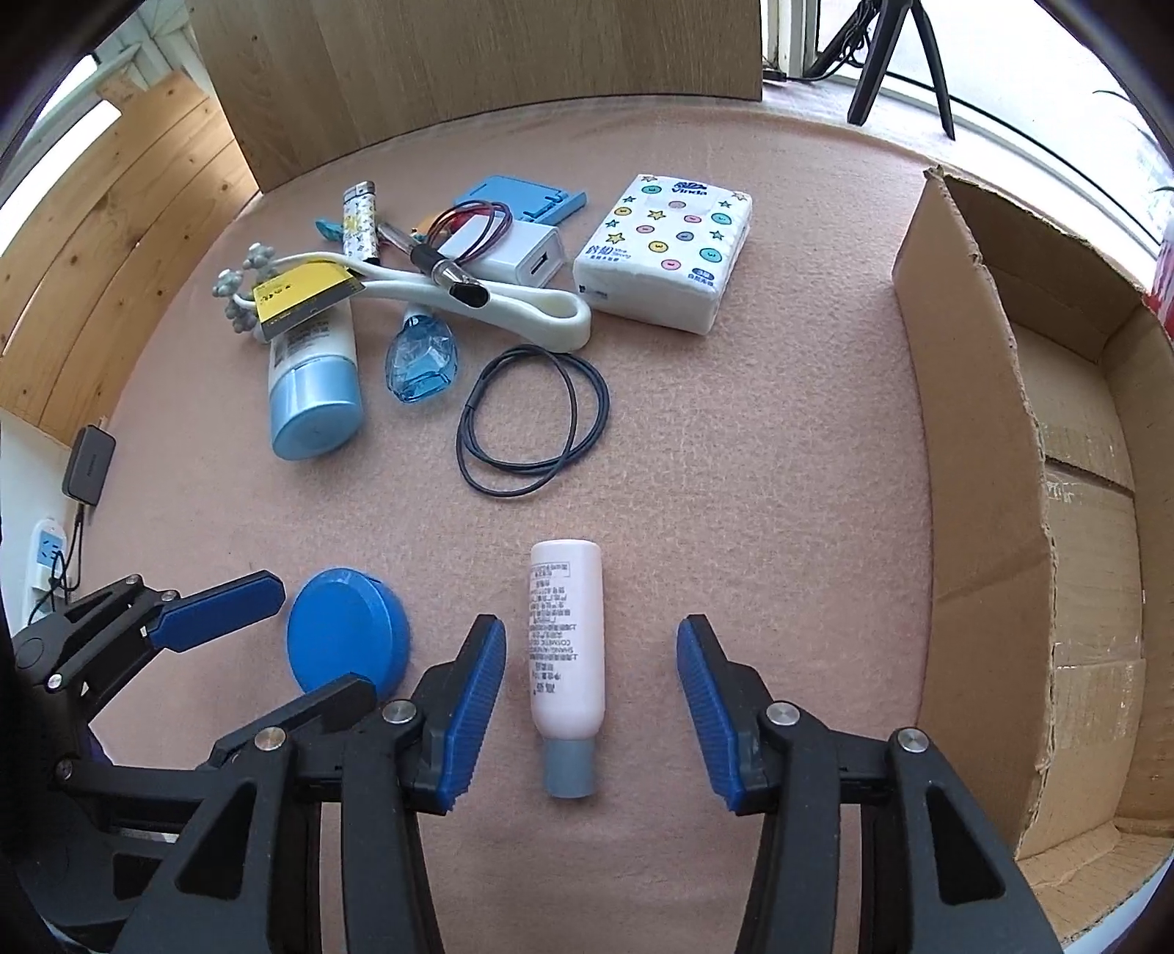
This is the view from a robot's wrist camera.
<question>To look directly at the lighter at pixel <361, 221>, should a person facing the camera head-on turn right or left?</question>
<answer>Right</answer>
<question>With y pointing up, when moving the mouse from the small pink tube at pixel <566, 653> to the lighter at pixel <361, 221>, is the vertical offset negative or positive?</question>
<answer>Positive</answer>
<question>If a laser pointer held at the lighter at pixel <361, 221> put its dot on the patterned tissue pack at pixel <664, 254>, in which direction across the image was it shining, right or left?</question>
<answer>Right</answer>
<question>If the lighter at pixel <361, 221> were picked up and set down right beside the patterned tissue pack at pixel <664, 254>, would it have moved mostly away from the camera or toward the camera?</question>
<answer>Toward the camera</answer>
